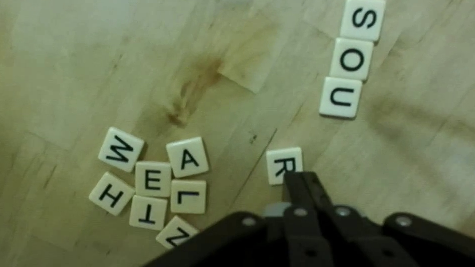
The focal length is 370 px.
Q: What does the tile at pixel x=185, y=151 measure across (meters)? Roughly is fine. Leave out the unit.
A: 0.02
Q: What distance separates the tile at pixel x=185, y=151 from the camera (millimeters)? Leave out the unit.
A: 190
